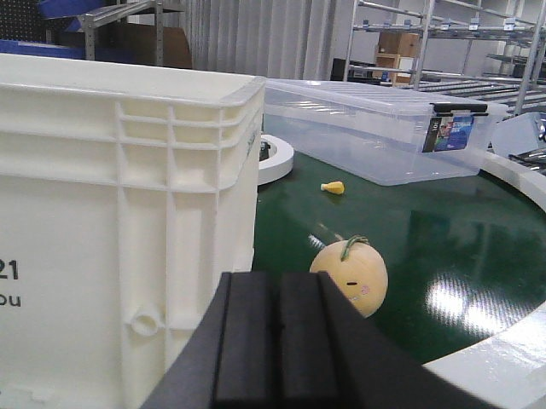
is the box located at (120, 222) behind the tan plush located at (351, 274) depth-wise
no
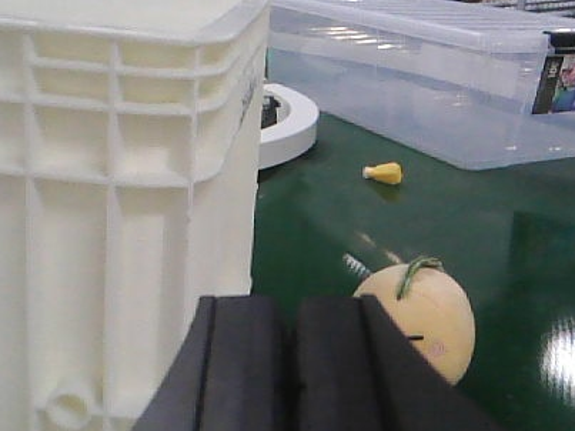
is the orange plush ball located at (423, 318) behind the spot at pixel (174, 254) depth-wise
yes
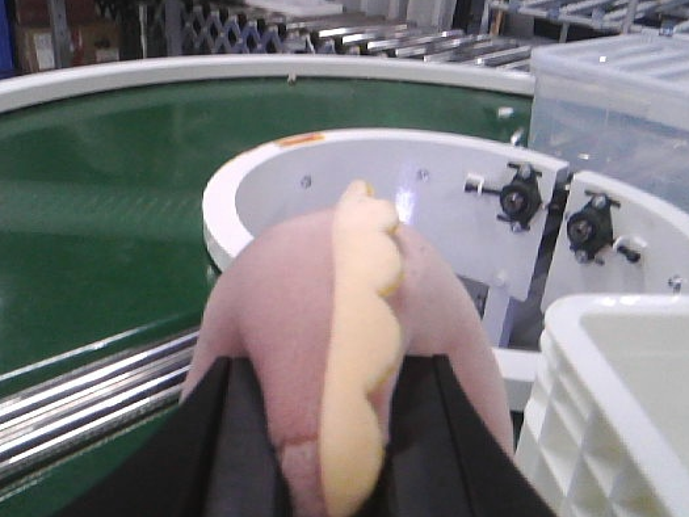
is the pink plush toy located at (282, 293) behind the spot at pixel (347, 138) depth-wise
no
